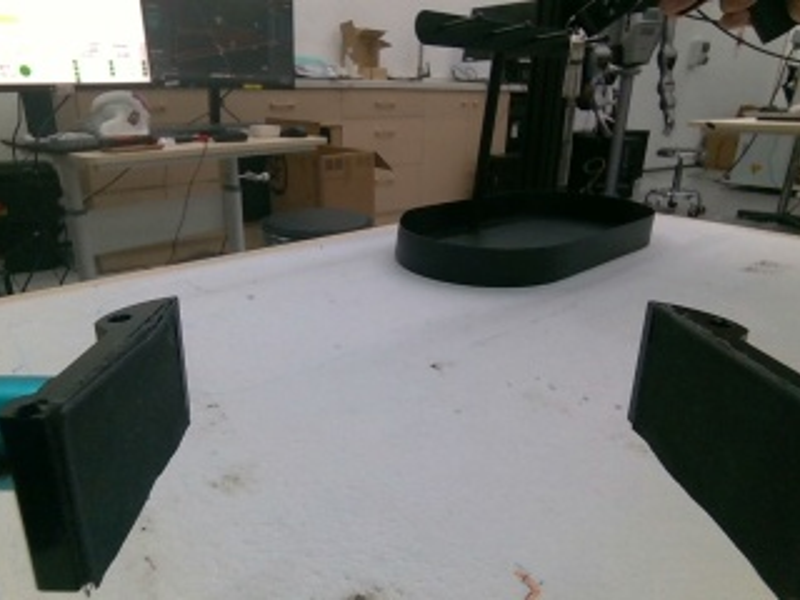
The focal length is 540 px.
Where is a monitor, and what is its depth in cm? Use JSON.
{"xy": [221, 41], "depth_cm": 158.0}
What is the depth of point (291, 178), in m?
2.113
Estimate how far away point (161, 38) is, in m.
1.504
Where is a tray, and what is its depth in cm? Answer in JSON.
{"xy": [566, 243], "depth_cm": 42.3}
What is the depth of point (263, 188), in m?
2.050
